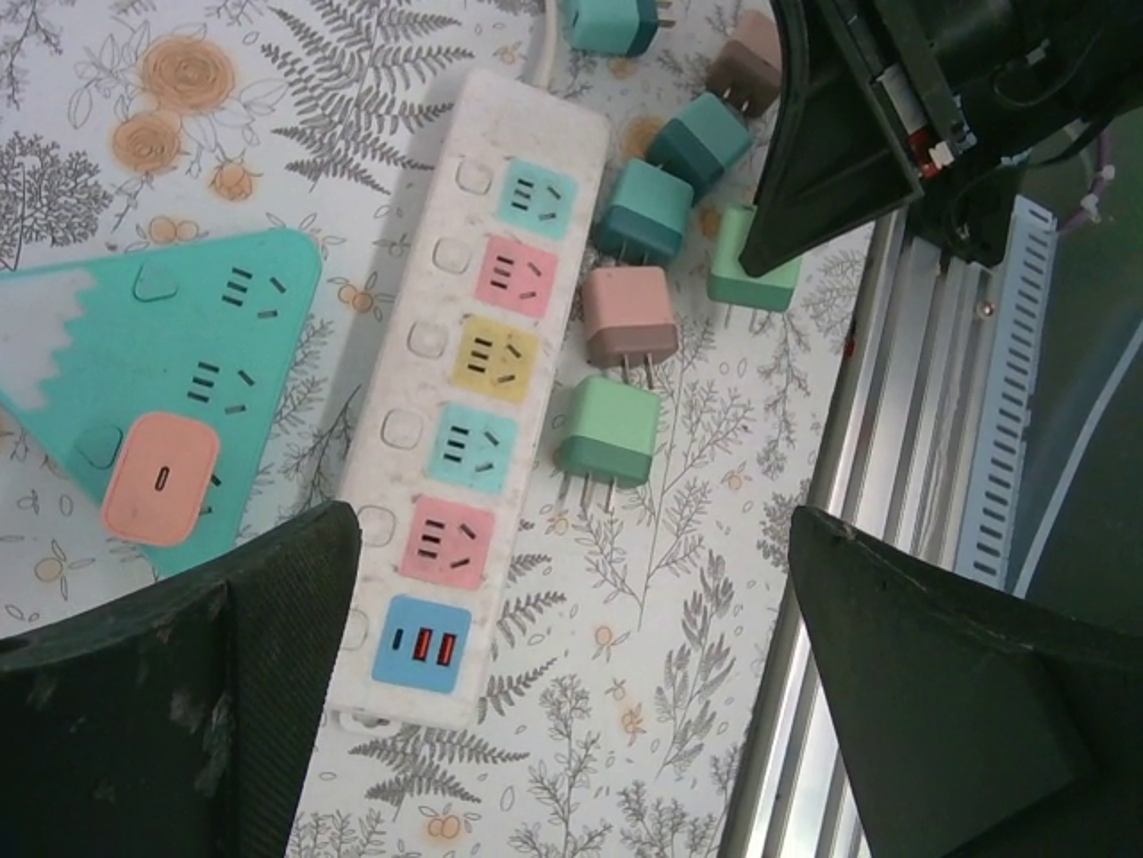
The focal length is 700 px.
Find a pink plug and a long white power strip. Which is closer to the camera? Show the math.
Pink plug: pixel (629, 311), depth ≈ 34.2 cm
Long white power strip: pixel (438, 469), depth ≈ 29.9 cm
Comparison: 29.9 < 34.2
Answer: long white power strip
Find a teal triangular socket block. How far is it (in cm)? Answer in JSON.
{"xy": [188, 329], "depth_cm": 27.4}
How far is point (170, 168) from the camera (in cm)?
31.9
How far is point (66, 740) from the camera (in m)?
0.07
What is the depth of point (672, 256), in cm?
36.0
